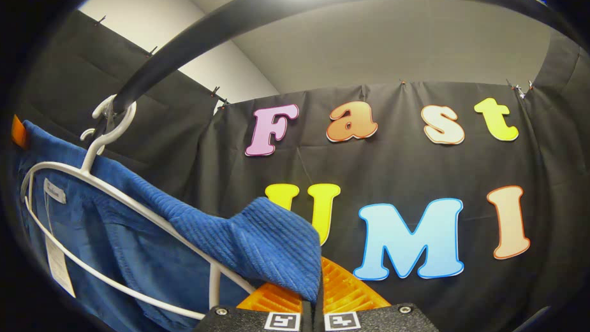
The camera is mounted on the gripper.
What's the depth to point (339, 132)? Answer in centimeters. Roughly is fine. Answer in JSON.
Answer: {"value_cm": 87}
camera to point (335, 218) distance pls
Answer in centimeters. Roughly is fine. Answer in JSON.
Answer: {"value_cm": 66}
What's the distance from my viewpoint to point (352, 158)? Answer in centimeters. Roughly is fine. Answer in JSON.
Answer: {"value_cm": 77}
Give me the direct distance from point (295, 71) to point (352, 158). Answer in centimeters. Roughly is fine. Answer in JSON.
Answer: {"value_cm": 214}
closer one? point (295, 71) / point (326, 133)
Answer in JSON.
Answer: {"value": "point (326, 133)"}
